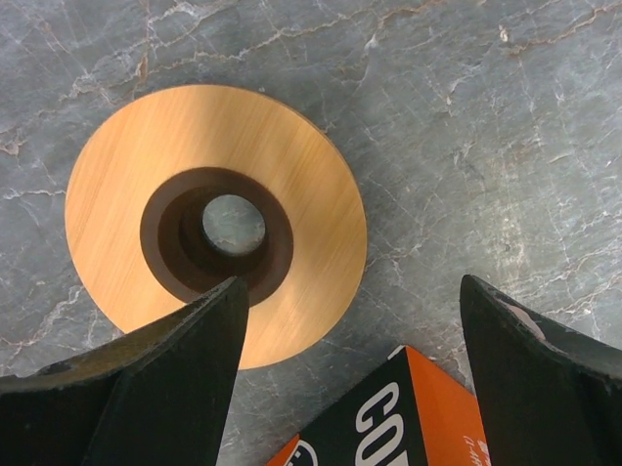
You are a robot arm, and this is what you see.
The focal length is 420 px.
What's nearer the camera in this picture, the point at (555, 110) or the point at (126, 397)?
From the camera's viewpoint, the closer of the point at (555, 110) and the point at (126, 397) is the point at (126, 397).
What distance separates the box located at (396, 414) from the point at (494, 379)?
The straight-line distance between the box located at (396, 414) and the point at (494, 379) is 6.4 cm.
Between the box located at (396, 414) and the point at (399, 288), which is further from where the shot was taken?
Of the pair the point at (399, 288) and the box located at (396, 414), the one farther out is the point at (399, 288).
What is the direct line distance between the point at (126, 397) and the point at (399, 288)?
Taking depth into account, the point at (126, 397) and the point at (399, 288) are 14.4 cm apart.
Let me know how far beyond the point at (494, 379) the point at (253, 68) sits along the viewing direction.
The range offset of the point at (253, 68) beyond the point at (494, 379) is 7.0 cm.
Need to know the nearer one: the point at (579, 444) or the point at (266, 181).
In the comparison between the point at (579, 444) and the point at (266, 181), the closer to the camera is the point at (579, 444).
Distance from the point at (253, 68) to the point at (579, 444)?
The actual distance between the point at (579, 444) and the point at (253, 68) is close to 16.6 cm.
